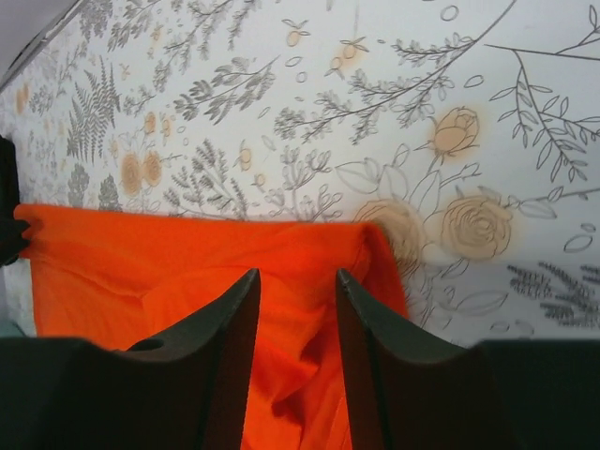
**Imagine the robot picked up the orange cloth @ (x=117, y=277) and placed it at the floral cloth @ (x=438, y=121). Would it have moved the object closer to the camera or farther from the camera?
a: farther b: closer**
b

**Looking at this image, is the orange cloth @ (x=117, y=277) placed to the right or the left of the floral cloth @ (x=438, y=121)?
a: right b: left**
b

**The floral cloth @ (x=438, y=121) stays where it is. Does the orange cloth @ (x=117, y=277) need to move up or down in the image to get there?
a: down b: up**
b

